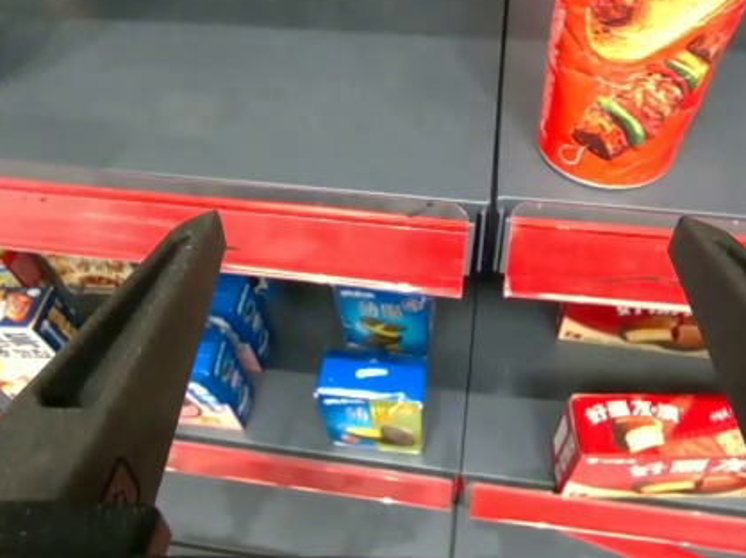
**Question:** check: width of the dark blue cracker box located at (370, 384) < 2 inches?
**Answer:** no

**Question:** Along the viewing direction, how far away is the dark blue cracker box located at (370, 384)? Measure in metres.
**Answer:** 0.497

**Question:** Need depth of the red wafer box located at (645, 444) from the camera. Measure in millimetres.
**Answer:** 486

